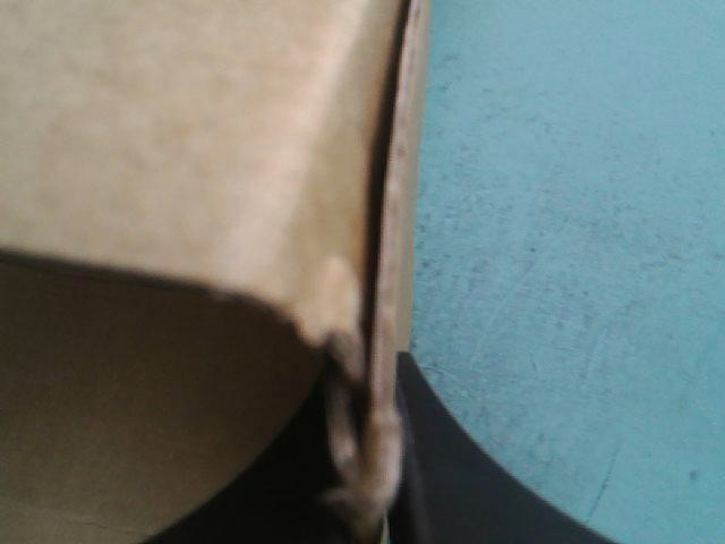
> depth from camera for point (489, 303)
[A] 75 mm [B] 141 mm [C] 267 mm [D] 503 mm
[C] 267 mm
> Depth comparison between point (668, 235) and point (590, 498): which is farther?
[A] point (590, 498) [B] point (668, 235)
[B] point (668, 235)
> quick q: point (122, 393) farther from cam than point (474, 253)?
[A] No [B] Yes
[A] No
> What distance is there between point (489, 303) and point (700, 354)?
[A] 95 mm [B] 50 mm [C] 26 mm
[A] 95 mm
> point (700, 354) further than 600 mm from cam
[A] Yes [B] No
[B] No
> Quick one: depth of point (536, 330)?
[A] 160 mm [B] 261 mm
[B] 261 mm
